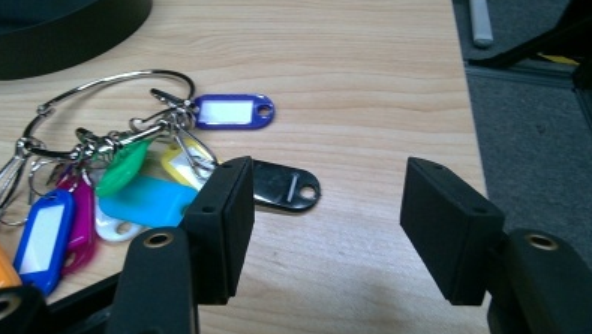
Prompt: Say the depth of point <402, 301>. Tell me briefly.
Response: Looks like 0.118 meters.

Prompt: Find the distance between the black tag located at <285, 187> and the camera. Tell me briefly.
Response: Roughly 0.146 meters.

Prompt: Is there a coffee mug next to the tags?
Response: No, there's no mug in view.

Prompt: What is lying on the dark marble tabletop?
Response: The tabletop is light wood, not dark marble; key tags are on it.

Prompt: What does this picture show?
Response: A bunch of colourful key tags on a metal ring lies on a light wooden table, with a black gripper's two jaws in front.

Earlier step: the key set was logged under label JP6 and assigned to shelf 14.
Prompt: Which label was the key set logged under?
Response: JP6

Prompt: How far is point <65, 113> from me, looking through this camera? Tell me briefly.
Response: Roughly 0.193 meters.

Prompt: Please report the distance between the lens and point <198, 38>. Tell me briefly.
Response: Estimated at 0.233 meters.

